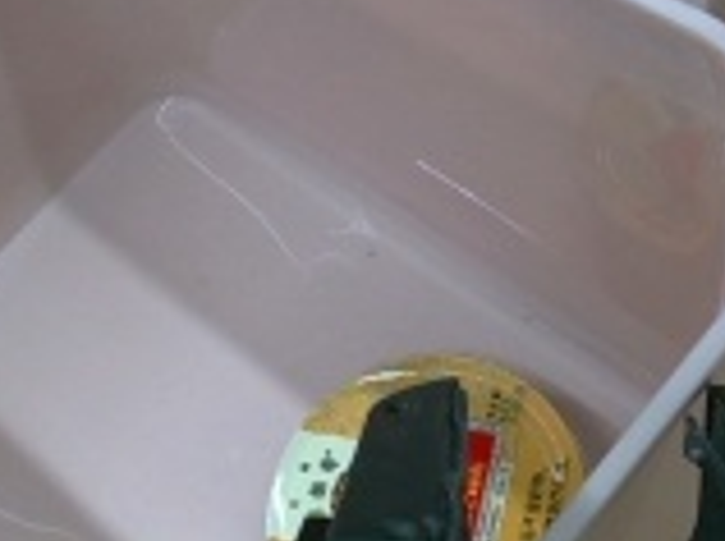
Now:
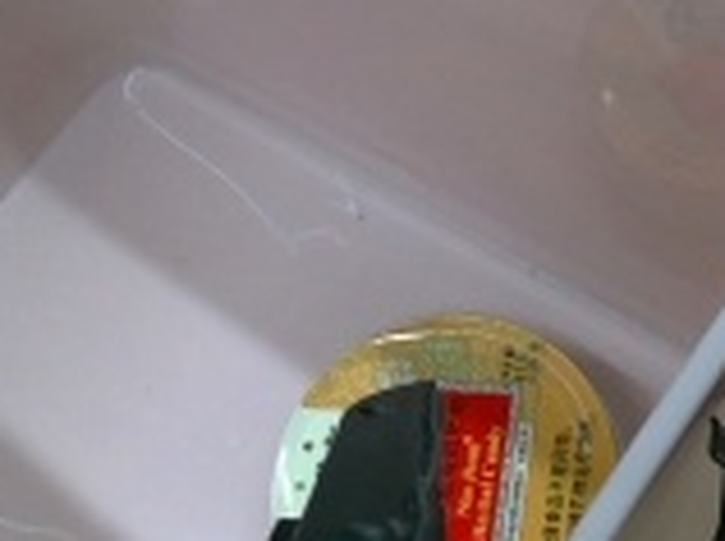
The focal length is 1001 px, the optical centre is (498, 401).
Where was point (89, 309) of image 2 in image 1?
[99, 336]
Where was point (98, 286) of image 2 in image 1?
[108, 315]
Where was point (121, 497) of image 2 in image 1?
[122, 513]
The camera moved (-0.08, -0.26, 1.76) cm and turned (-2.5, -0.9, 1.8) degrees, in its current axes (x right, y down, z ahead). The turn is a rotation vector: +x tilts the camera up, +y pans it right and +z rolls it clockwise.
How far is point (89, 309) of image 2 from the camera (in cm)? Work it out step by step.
Match in image 1: (99, 336)
Lens distortion: small
With the camera's turn undone = (99, 336) rotated by (2.5, 0.9, -1.8) degrees = (113, 305)
Shift in x = 113 - 89 = 24 px
Pixels from centre = 113 - 498 = -385 px
Depth = (focal length * move right - pixels from centre * move ahead) / shift = (1001 * (-0.08) - (-385) * 1.76) / 24 = (-80.08 - (-677.6)) / 24 = 597.52 / 24 = 24.9 cm
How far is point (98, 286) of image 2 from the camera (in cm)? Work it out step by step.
Match in image 1: (108, 315)
Lens distortion: small
With the camera's turn undone = (108, 315) rotated by (2.5, 0.9, -1.8) degrees = (121, 284)
Shift in x = 121 - 98 = 23 px
Pixels from centre = 121 - 498 = -377 px
Depth = (focal length * move right - pixels from centre * move ahead) / shift = (1001 * (-0.08) - (-377) * 1.76) / 23 = (-80.08 - (-663.52)) / 23 = 583.44 / 23 = 25.4 cm
